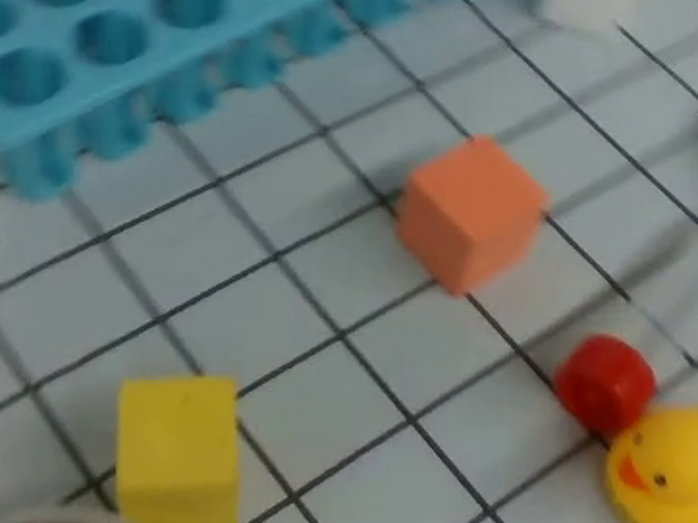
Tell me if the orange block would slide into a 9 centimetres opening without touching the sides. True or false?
True

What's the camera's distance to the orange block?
40.0 centimetres

